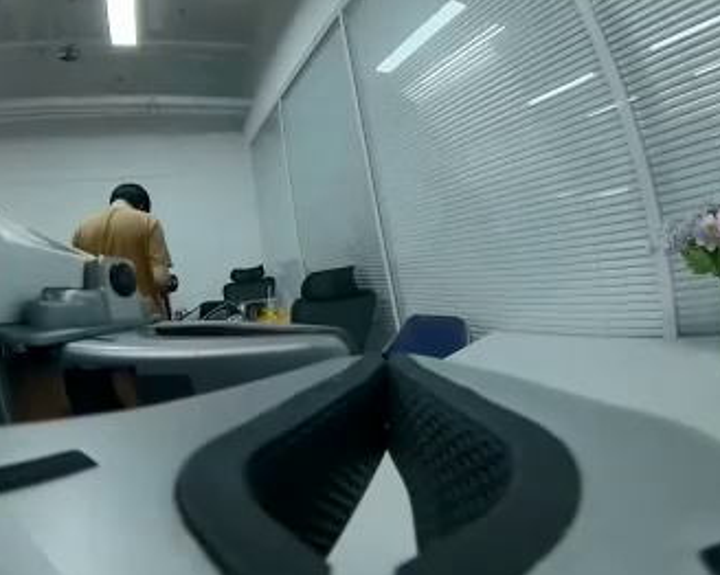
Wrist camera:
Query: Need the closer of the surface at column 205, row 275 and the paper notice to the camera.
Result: no paper notice visible
